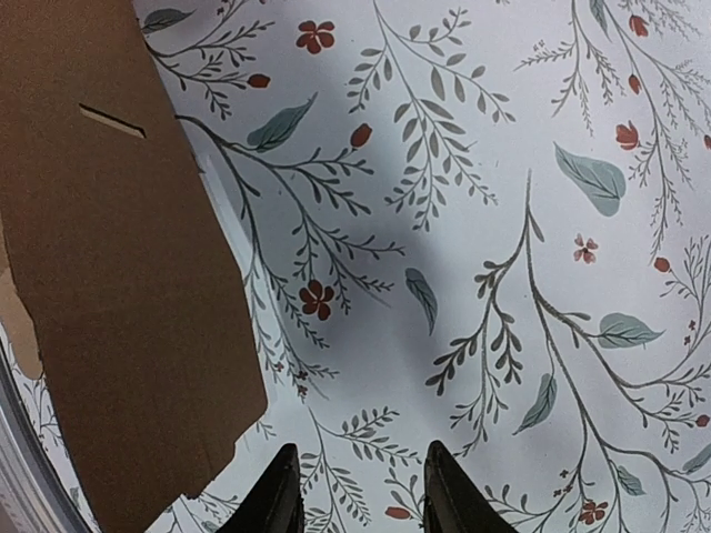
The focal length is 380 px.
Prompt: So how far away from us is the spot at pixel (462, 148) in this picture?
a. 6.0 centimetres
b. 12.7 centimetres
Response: b

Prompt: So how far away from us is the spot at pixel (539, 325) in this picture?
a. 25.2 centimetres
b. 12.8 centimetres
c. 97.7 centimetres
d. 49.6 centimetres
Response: b

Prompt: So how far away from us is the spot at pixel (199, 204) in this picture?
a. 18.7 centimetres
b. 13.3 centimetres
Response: b

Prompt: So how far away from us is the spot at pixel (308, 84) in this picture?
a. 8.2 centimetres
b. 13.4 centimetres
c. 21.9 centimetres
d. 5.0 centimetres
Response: b

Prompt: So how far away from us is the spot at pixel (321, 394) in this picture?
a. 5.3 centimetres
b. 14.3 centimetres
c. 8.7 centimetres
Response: b

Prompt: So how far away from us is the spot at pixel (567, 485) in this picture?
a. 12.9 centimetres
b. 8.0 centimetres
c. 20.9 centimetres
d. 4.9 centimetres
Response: a

